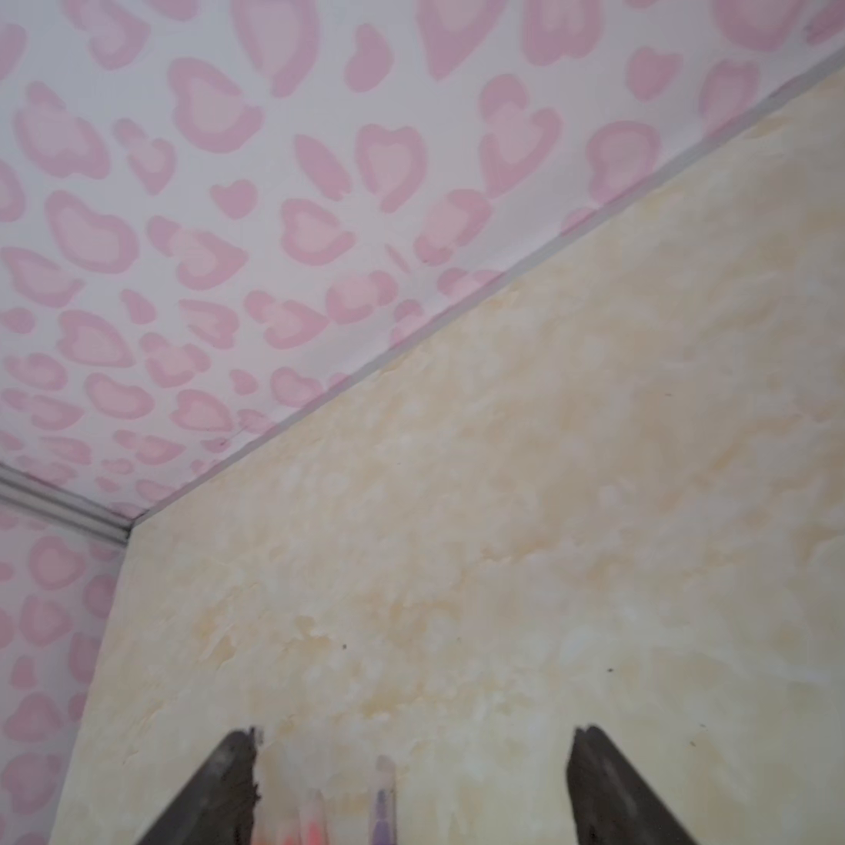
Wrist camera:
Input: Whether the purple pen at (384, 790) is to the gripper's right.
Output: No
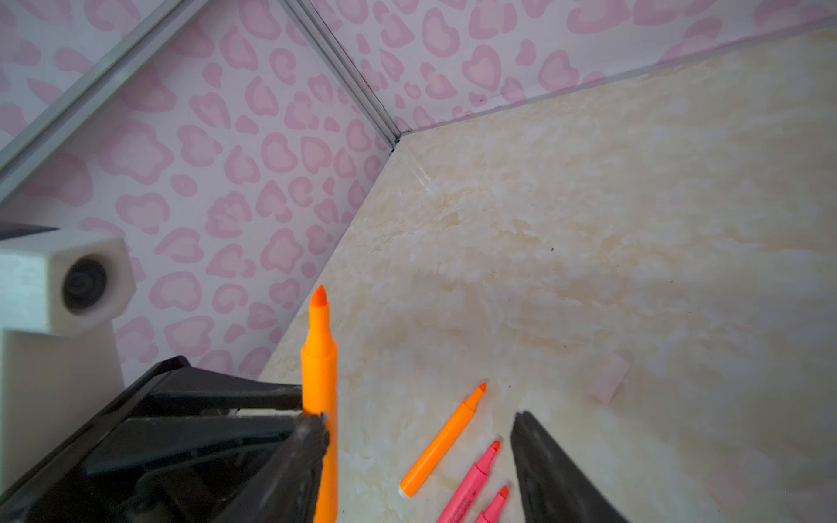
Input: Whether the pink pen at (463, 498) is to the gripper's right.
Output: Yes
